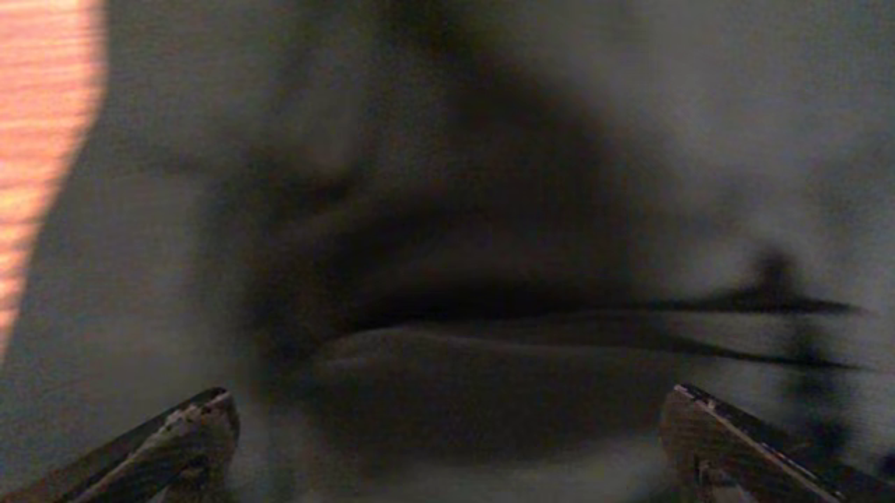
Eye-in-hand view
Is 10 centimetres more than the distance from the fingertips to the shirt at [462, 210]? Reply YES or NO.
YES

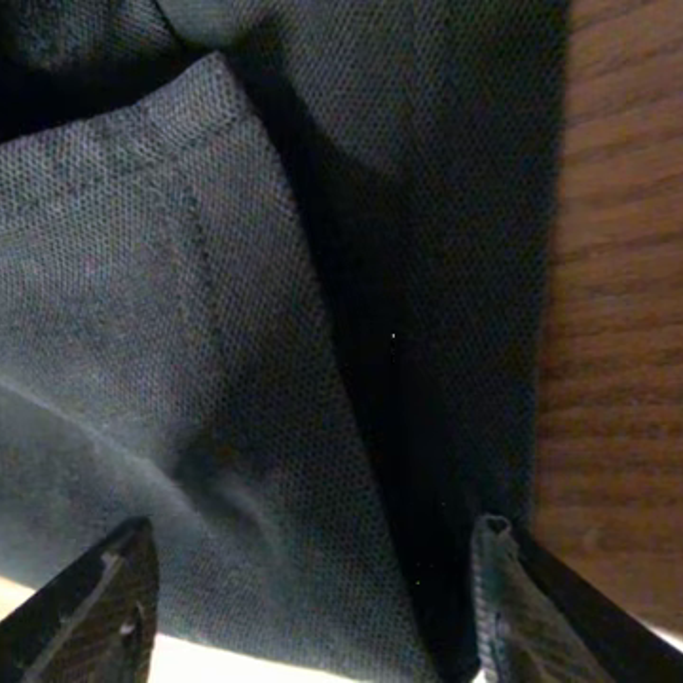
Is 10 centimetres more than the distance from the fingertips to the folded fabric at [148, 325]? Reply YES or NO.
YES

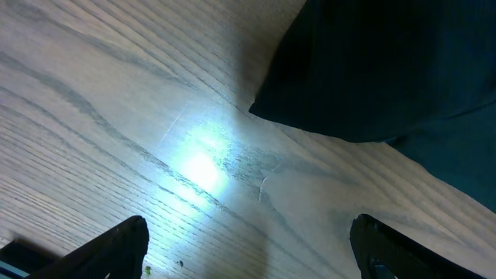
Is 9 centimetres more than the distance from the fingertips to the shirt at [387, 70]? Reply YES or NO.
NO

